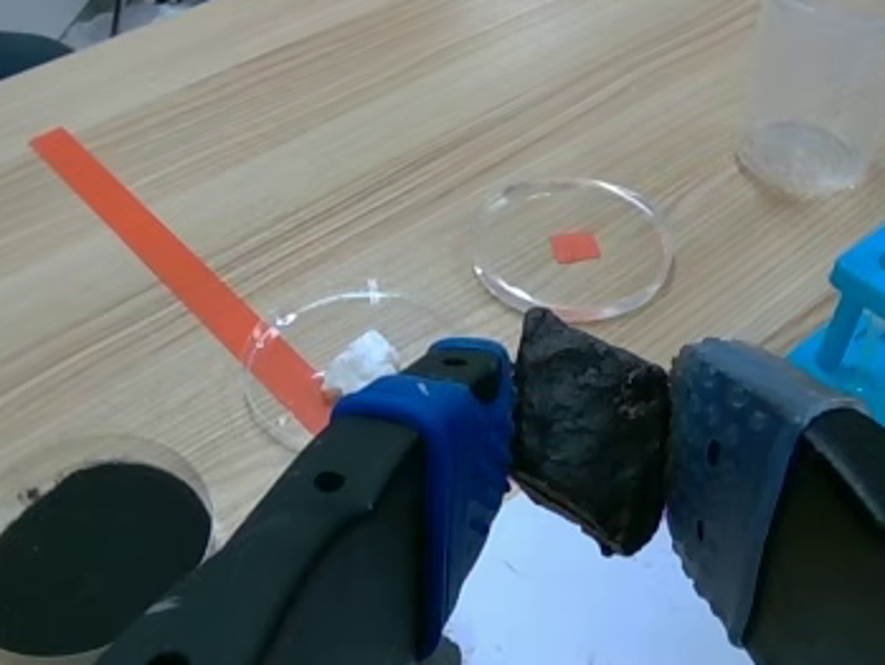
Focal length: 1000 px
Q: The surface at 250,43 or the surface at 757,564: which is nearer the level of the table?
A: the surface at 250,43
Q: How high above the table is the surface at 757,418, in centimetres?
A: about 21 centimetres
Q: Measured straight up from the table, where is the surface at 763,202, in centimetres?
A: about 0 centimetres
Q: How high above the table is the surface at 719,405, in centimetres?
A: about 20 centimetres
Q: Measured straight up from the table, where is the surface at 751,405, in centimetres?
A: about 21 centimetres
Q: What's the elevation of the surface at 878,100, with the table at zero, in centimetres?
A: about 5 centimetres
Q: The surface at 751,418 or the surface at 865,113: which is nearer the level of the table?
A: the surface at 865,113
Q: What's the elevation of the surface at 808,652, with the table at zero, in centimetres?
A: about 20 centimetres
